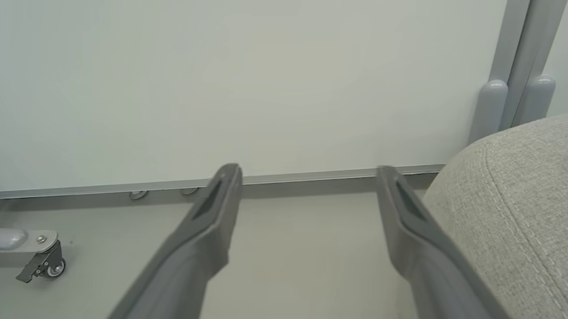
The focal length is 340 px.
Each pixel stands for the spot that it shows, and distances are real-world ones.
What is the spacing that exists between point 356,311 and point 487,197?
0.331 meters

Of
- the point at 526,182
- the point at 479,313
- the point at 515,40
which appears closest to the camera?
the point at 479,313

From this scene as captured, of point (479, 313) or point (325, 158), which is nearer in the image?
point (479, 313)

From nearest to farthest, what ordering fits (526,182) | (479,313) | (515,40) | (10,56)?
(479,313), (526,182), (515,40), (10,56)

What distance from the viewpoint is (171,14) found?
0.448 metres

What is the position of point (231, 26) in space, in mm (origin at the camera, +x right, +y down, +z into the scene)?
(-70, -180, 453)

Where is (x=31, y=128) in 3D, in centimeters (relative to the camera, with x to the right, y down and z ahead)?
(-43.4, -5.4, 58.6)

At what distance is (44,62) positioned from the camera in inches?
19.84

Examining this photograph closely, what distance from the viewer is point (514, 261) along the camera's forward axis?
18.0 cm

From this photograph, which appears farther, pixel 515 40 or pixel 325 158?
pixel 325 158

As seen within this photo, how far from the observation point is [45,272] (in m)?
0.584

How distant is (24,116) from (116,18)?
0.266m

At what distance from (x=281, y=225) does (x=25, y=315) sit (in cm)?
44.0

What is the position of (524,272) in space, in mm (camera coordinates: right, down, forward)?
(127, 60, 173)

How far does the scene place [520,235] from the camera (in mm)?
185

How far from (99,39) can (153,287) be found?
508 millimetres

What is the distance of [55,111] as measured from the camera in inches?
22.06

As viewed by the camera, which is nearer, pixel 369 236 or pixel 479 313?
pixel 479 313

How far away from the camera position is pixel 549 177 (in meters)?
0.196

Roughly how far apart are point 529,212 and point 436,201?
7.8 cm

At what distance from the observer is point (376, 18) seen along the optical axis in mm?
435

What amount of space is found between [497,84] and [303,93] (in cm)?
28.3

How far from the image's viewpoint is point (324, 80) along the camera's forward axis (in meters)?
0.496
